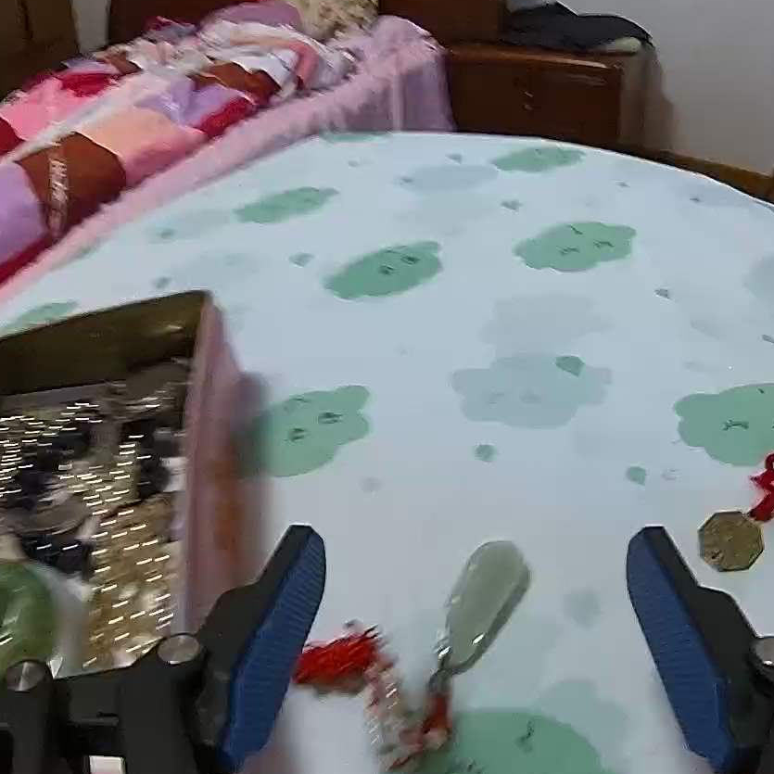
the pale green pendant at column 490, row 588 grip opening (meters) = 0.018
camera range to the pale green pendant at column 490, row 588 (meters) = 0.165
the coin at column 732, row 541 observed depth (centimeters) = 17.2
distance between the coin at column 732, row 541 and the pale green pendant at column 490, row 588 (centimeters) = 8.2
